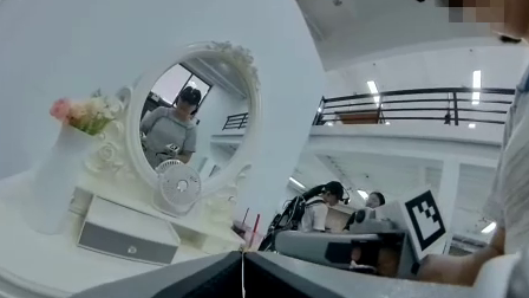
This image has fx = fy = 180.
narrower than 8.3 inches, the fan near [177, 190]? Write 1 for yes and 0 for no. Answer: 1
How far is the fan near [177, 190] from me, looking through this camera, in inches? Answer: Estimated at 23.4 inches.
